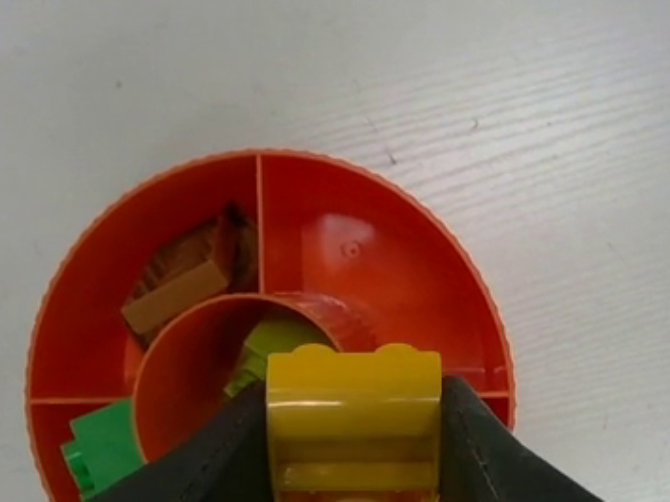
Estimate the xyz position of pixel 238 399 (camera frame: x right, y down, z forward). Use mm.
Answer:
(-17, 26, 130)

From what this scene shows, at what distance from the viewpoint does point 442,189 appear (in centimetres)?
31.4

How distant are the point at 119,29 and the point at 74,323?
6.01 inches

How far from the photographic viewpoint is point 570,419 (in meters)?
0.301

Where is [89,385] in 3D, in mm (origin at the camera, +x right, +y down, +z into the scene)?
(-79, 44, 244)

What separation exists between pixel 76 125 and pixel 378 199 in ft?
0.546

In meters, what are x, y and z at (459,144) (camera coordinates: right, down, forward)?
(0.053, -0.045, 0.315)

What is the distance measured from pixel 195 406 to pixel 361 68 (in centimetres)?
16.7

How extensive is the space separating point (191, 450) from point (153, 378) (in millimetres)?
105

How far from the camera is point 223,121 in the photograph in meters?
0.327

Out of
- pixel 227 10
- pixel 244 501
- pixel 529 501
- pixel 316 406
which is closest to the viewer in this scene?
pixel 529 501

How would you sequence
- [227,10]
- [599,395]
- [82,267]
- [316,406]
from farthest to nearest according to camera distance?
[227,10]
[599,395]
[82,267]
[316,406]

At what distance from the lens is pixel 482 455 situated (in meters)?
0.097

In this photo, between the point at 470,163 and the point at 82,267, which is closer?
the point at 82,267

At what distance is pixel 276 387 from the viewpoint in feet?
0.442

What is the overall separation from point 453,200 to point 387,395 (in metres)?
0.191

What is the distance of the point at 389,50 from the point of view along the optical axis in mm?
321

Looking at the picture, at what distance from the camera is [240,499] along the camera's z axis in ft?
0.348

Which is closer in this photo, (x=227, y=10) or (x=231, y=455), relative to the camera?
(x=231, y=455)

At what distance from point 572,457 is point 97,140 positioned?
0.244 meters

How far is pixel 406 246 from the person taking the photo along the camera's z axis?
249mm

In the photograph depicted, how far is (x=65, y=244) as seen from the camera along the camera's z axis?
332mm

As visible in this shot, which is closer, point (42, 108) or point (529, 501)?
point (529, 501)
